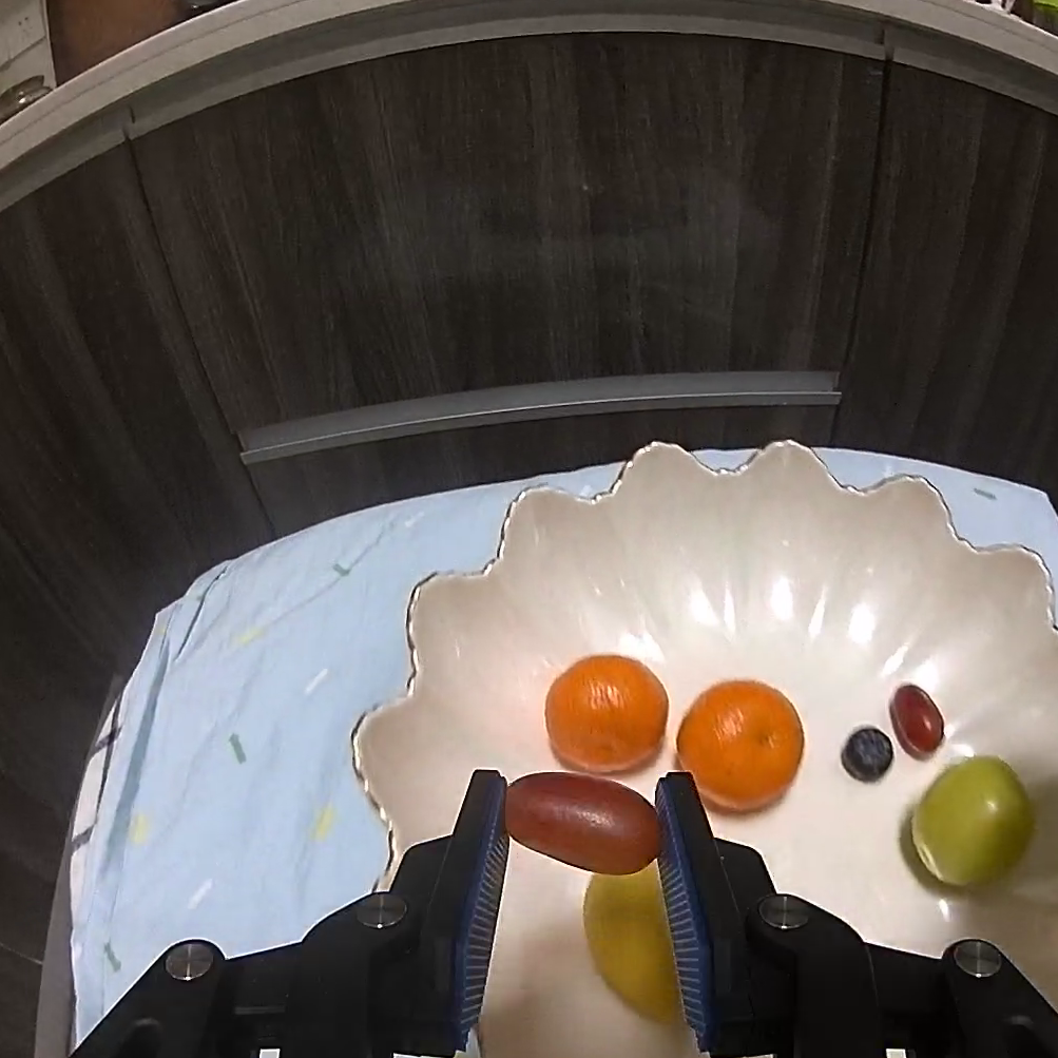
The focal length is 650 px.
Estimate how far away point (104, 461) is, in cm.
51.8
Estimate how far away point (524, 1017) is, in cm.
16.2
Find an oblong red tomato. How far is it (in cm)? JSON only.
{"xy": [582, 822], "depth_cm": 10.8}
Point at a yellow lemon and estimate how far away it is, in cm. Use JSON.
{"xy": [626, 939], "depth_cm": 16.7}
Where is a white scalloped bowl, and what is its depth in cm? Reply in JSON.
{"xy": [800, 564], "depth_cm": 27.8}
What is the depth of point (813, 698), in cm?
26.4
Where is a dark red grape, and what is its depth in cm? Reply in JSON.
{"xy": [917, 718], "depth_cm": 23.8}
